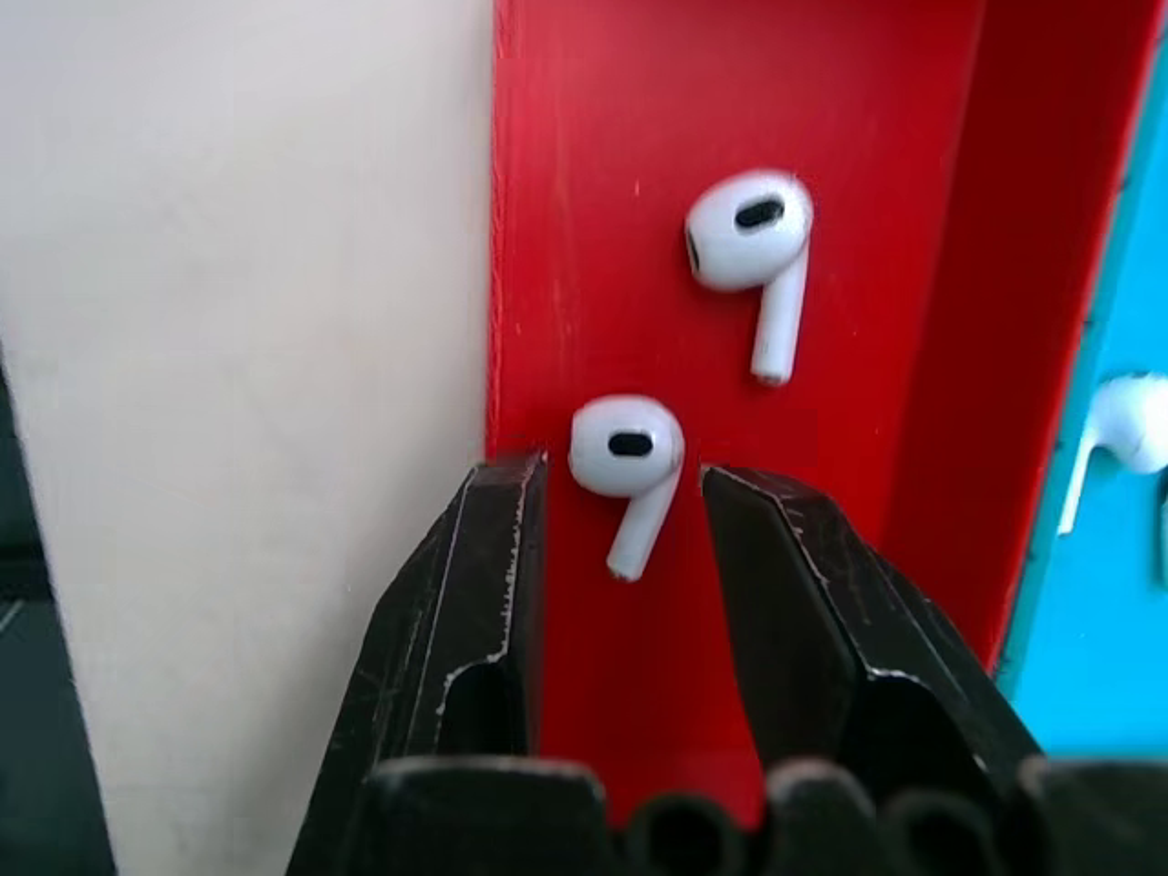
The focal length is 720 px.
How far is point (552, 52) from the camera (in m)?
0.097
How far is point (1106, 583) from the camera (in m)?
0.128
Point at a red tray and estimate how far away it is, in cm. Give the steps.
Pixel: (951, 132)
Opposite edges: (490, 409), (1057, 409)
Apparent span = 1057 - 490 = 567 px
Real span ≈ 7.6 cm
Distance from the camera = focal length × real span / apparent span = 720 × 7.6 / 567 = 9.7 cm
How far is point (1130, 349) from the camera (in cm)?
11.5
